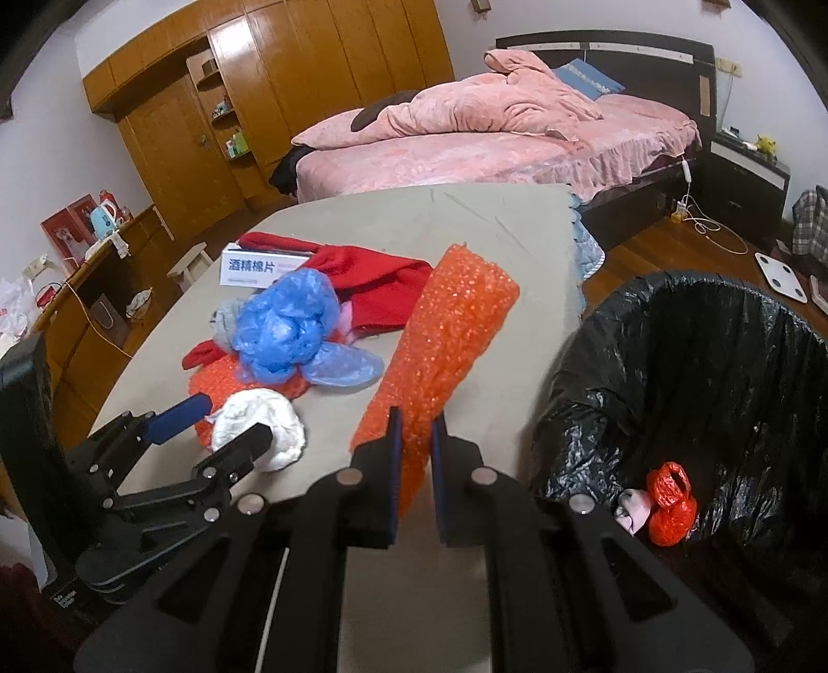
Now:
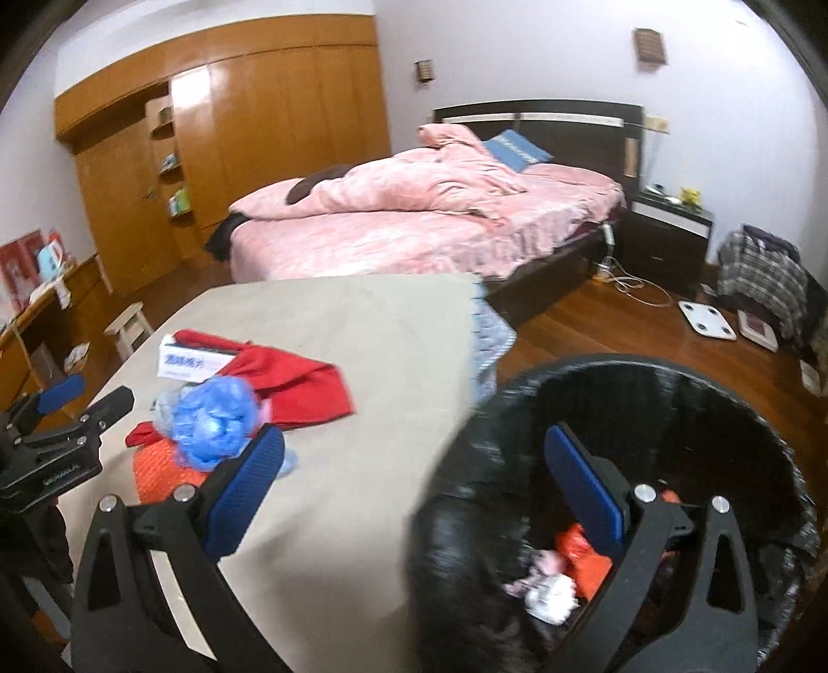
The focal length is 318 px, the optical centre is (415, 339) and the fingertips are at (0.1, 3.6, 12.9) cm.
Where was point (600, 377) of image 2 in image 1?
[709, 296]
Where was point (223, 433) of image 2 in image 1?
[296, 335]
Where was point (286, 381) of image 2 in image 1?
[370, 280]
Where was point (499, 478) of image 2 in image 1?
[624, 390]
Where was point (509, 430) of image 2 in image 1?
[628, 339]
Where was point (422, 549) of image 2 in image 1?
[543, 466]
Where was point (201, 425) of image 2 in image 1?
[269, 329]
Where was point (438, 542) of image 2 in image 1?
[565, 457]
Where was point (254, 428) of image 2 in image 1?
[333, 330]
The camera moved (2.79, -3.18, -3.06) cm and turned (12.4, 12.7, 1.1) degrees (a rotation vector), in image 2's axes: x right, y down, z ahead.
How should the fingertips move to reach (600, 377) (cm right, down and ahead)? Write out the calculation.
Same point in image 1: (709, 296)
Lens distortion: too large to triangulate
Estimated depth ≈ 26.4 cm
Right of the camera ≈ 17.6 cm
Down from the camera ≈ 3.6 cm
Offset = (right, down, depth) - fingertips = (17.6, 3.6, 26.4) - (0.1, 3.6, 12.9) = (17.5, 0.0, 13.5) cm
Would closing now pinch that exact spot? no
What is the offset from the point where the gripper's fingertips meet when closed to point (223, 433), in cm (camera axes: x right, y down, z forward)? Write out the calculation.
Same point in image 1: (296, 335)
Lens distortion: too large to triangulate
Estimated depth ≈ 20.6 cm
Right of the camera ≈ -14.8 cm
Down from the camera ≈ 7.2 cm
Offset = (right, down, depth) - fingertips = (-14.8, 7.2, 20.6) - (0.1, 3.6, 12.9) = (-14.9, 3.6, 7.7) cm
Would closing now pinch that exact spot? no
